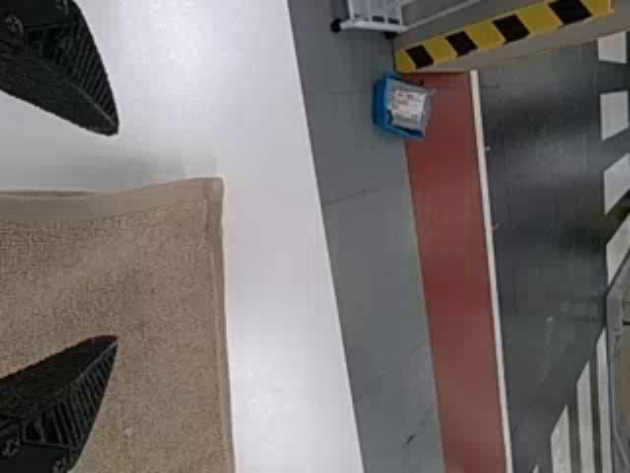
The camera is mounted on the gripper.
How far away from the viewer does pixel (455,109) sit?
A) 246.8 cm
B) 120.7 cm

A

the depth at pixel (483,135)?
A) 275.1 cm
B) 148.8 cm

A

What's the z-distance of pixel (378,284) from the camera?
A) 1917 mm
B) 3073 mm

A

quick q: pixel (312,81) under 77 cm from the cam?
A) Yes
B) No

B

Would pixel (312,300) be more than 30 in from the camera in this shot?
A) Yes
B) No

B

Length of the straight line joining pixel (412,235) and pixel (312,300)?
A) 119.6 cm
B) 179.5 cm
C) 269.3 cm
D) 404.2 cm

B

